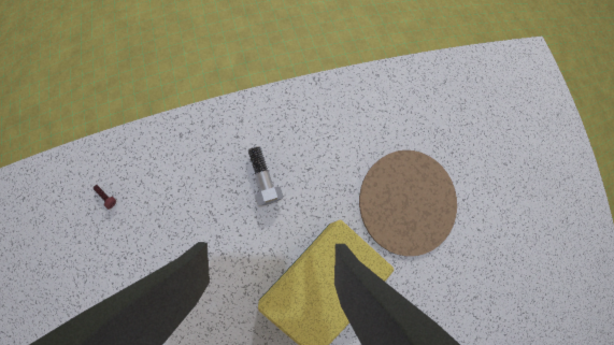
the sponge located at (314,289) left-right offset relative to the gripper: Right by 2.5cm.
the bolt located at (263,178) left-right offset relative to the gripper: Left by 1.3cm.
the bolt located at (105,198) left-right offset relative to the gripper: Left by 15.0cm.
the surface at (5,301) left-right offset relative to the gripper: Left by 27.1cm.
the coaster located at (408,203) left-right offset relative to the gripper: Right by 11.0cm.
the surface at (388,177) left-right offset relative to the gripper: Right by 9.3cm.
